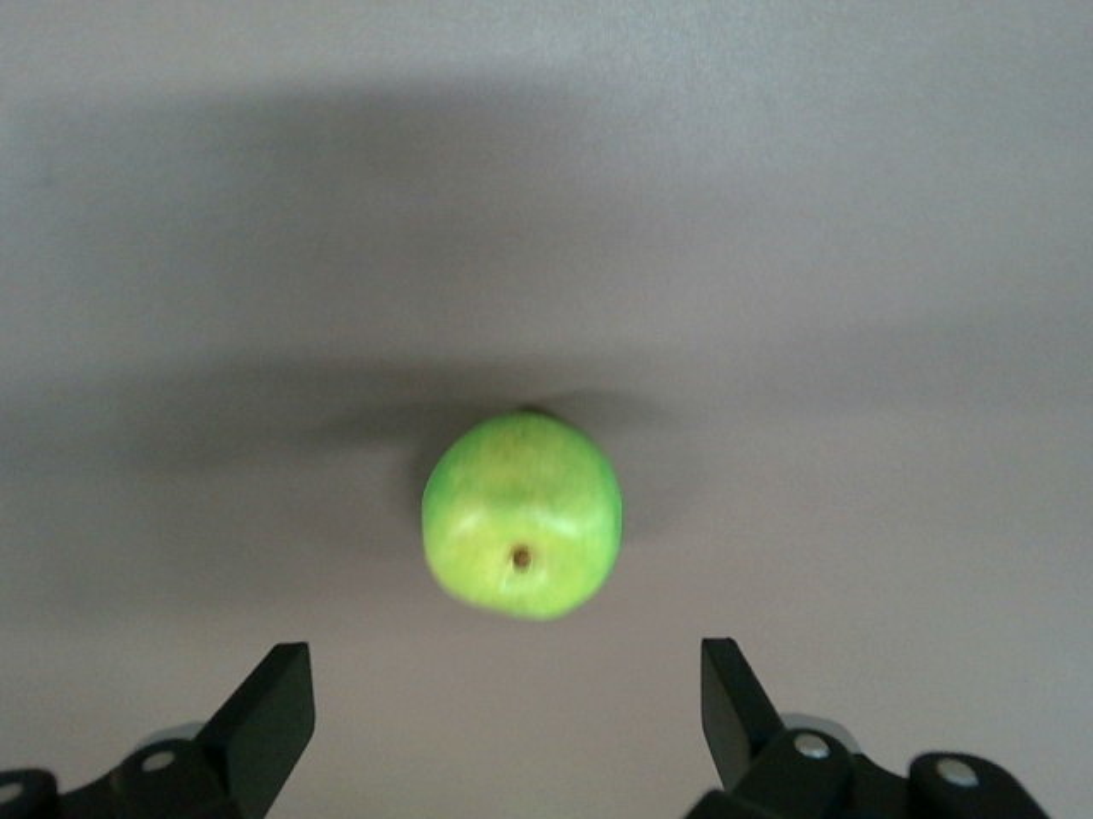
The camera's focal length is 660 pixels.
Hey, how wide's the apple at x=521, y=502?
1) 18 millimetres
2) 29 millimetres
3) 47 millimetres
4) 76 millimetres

4)

